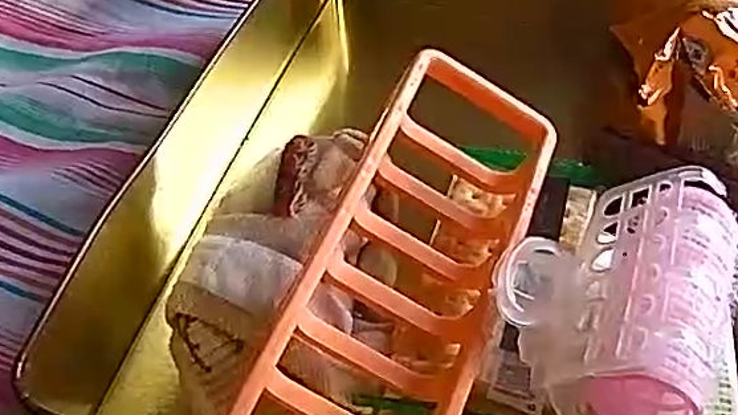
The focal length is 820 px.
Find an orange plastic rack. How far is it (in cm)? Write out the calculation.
Location: (441, 310)
Edges: (308, 252), (496, 327)
Span in pixels = √((496 - 308)² + (327 - 252)²) = 202 px
Real span ≈ 5.0 cm
Depth = focal length · real span / span in pixels = 820 · 5.0 / 202 = 20.3 cm
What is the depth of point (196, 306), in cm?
21.5
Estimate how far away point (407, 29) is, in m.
0.362
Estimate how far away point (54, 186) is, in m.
0.289
